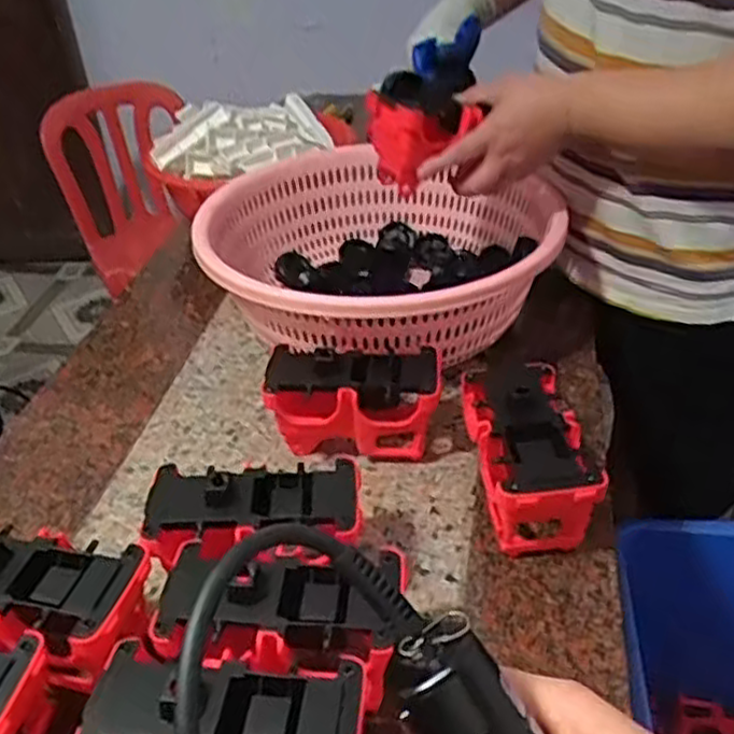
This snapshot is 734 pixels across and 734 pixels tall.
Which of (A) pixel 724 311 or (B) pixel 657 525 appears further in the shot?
(B) pixel 657 525

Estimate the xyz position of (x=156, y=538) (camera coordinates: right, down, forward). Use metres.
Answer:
(-0.145, 0.118, 0.538)

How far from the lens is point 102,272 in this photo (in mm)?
1822

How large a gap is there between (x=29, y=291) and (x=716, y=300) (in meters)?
2.247

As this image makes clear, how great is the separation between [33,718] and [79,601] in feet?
0.296

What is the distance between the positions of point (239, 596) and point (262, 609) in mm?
18

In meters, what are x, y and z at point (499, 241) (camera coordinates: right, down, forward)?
(0.160, -0.151, 0.939)

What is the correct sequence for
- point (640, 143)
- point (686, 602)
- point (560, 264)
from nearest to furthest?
1. point (640, 143)
2. point (560, 264)
3. point (686, 602)

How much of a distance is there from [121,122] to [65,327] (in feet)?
2.234

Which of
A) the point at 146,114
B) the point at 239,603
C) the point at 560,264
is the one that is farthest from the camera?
the point at 146,114

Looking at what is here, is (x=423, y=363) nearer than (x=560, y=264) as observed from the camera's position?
Yes

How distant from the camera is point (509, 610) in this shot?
58.5 centimetres

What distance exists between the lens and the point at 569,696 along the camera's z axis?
11.00 inches

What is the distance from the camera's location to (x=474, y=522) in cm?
65.8

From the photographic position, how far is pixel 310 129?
116.4cm

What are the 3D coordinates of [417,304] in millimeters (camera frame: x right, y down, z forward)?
(44, -56, 694)

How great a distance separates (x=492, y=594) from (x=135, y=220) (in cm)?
170.5

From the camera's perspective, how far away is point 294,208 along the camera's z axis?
0.972m

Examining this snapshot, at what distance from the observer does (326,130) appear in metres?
1.148

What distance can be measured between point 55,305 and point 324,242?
169.1 centimetres

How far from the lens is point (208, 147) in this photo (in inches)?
40.82

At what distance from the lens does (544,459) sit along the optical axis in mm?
590

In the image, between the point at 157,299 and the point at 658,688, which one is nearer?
the point at 157,299
